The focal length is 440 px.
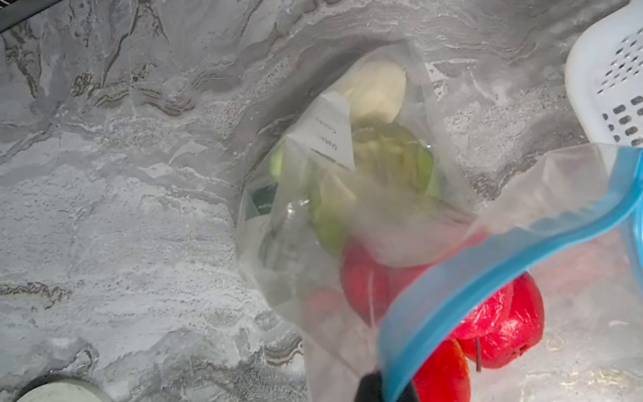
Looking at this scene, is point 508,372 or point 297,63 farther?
point 297,63

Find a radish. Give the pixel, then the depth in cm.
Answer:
(377, 91), 34.8 cm

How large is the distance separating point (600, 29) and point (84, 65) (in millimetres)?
448

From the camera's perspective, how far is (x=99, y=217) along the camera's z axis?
443 mm

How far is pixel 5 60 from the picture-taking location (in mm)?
475

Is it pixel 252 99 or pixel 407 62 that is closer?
pixel 407 62

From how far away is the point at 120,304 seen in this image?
1.426 ft

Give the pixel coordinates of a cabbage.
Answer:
(390, 163)

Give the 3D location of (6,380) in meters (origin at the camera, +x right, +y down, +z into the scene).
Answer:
(-0.270, 0.143, 0.459)

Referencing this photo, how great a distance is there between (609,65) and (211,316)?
369 millimetres

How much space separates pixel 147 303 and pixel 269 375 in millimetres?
123

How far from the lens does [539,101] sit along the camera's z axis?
1.136ft

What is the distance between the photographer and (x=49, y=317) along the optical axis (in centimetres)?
45.1

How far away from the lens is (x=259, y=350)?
1.318 feet

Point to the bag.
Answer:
(371,219)

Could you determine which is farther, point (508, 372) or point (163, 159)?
point (163, 159)

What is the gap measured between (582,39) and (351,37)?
0.663 ft

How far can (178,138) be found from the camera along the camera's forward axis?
1.400 ft

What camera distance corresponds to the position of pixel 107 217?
44.1cm

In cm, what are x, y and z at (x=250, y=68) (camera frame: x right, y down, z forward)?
(-6.3, -11.5, 41.2)

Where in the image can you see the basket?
(594, 82)
